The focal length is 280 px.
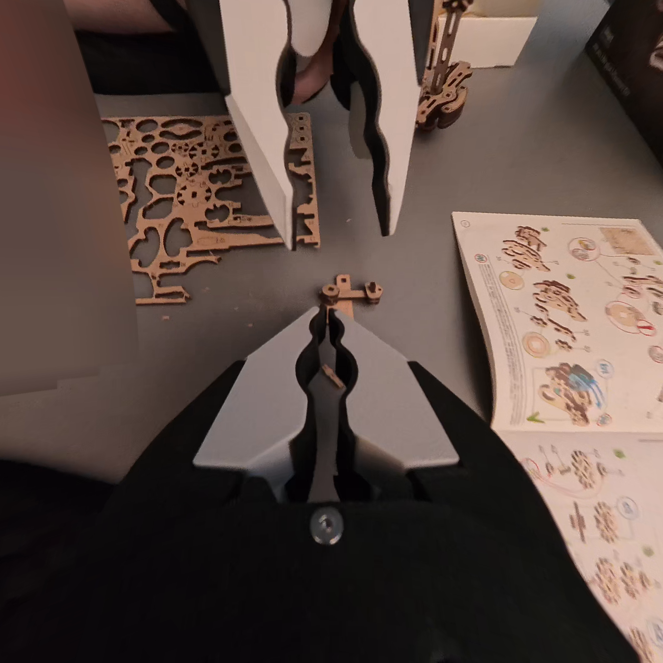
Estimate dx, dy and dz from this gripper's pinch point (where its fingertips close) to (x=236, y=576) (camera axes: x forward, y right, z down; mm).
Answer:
(-109, -13, 52)

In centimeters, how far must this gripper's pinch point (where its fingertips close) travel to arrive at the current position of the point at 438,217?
11.6

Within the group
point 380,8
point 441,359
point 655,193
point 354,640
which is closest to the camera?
point 354,640

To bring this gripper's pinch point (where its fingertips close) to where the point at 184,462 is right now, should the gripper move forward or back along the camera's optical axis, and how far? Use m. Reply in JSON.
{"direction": "back", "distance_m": 0.088}

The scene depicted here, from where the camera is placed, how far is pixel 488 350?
0.156m

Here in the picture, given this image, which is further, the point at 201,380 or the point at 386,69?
the point at 201,380

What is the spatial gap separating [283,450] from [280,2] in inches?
6.27

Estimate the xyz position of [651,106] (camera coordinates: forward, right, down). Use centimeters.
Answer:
(23.0, 26.5, -18.6)

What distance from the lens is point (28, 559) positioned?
4.24 inches

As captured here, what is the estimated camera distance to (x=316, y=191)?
20.6 centimetres

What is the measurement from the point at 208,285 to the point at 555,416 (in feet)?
0.699

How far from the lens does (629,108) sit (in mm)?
247

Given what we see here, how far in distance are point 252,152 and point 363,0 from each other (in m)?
0.074

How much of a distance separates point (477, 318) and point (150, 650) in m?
0.188

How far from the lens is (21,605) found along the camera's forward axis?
0.337 ft

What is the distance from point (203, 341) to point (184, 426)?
0.099 m

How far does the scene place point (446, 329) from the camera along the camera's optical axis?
0.172 m

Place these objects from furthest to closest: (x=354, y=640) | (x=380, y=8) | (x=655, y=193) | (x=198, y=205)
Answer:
1. (x=655, y=193)
2. (x=198, y=205)
3. (x=380, y=8)
4. (x=354, y=640)

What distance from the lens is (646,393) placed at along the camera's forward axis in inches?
5.89

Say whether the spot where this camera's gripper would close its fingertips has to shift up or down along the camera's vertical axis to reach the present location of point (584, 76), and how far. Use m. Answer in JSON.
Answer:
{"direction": "up", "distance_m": 0.232}

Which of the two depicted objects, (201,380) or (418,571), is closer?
(418,571)

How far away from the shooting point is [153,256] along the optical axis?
181 mm

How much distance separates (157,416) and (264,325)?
7.4 centimetres

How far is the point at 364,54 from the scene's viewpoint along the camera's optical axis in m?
0.118

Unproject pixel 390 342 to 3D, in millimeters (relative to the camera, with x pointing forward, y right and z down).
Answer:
(168, 36, 6)

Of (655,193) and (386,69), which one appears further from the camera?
(655,193)

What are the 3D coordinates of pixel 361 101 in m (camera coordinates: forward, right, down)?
(0.145, 0.016, -0.120)
